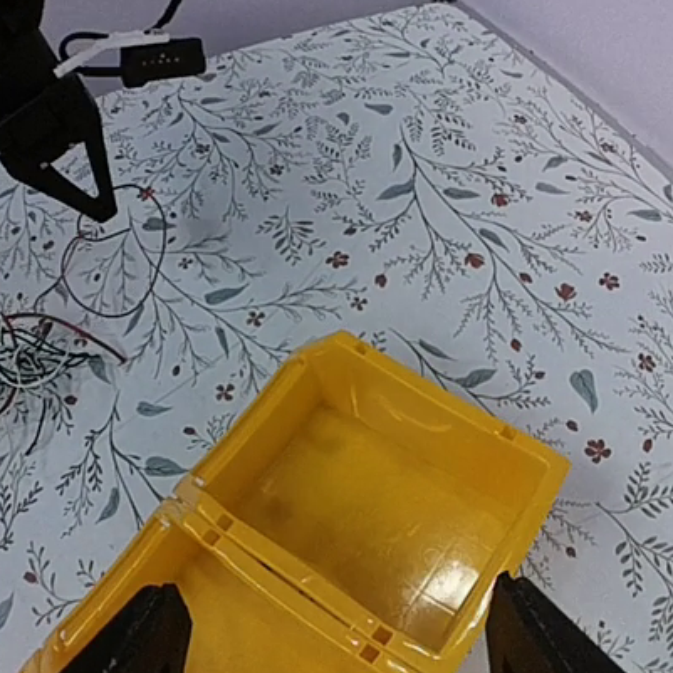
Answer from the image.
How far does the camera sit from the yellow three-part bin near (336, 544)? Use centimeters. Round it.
31 cm.
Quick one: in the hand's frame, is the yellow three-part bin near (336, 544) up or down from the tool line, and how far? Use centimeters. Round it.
16 cm down.
